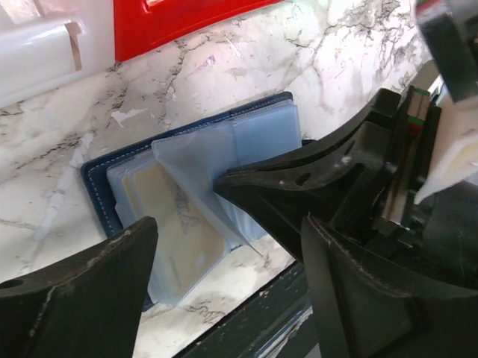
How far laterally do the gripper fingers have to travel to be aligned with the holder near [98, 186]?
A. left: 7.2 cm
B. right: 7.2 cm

A.

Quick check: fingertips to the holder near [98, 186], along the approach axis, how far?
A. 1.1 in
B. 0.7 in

A.

